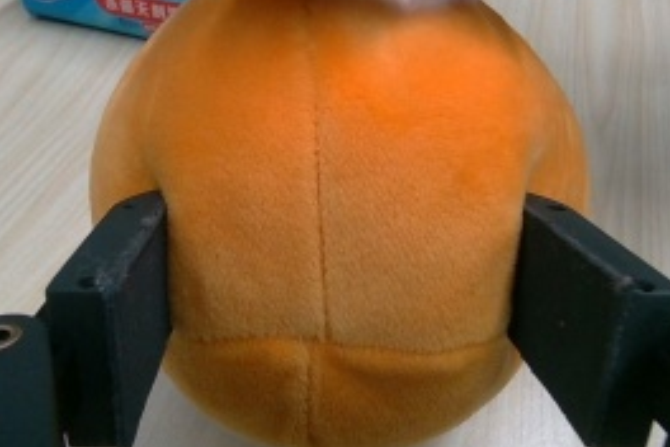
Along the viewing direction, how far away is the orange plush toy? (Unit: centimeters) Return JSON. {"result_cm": 7.7}
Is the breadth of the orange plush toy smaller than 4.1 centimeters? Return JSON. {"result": false}
